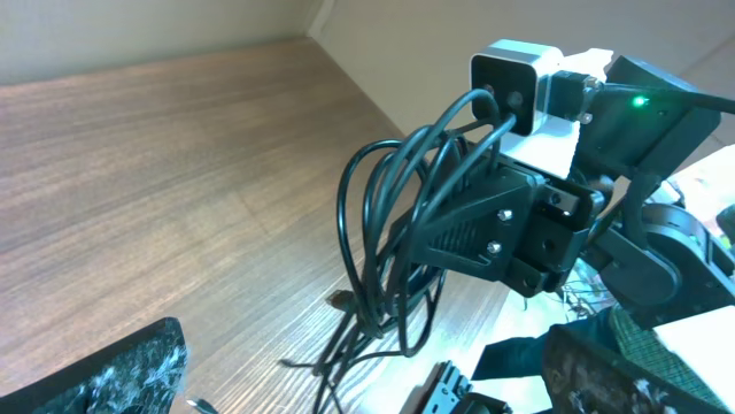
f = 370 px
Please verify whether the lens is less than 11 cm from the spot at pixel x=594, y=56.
no
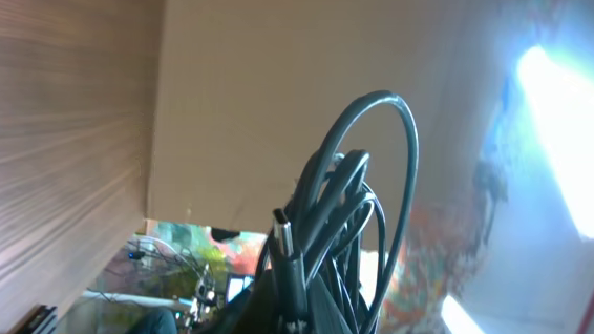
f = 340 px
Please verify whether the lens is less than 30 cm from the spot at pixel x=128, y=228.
no
